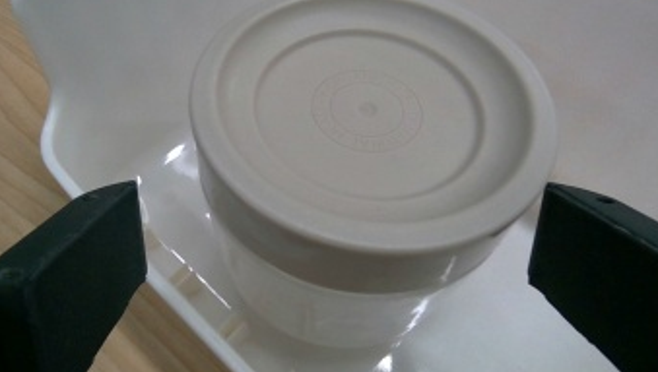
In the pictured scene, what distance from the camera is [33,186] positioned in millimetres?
172

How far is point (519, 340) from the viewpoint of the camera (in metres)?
0.154

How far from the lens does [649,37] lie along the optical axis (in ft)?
0.430

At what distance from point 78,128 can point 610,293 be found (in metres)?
0.152

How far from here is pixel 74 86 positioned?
0.429 ft

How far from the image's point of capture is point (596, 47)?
14.1cm

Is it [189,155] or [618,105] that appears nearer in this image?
[618,105]

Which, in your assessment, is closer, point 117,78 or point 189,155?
point 117,78

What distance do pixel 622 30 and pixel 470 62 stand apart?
6.5cm

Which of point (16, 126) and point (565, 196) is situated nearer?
point (565, 196)

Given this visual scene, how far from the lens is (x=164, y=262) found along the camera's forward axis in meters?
0.157

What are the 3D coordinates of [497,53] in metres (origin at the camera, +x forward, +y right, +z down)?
(0.103, 0.040, -0.032)

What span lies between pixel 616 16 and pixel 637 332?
0.339ft

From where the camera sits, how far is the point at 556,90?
0.155m

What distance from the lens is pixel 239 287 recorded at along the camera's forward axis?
0.152 metres

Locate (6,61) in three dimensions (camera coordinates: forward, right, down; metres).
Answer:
(0.210, -0.173, -0.067)

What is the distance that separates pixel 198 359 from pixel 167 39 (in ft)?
0.383
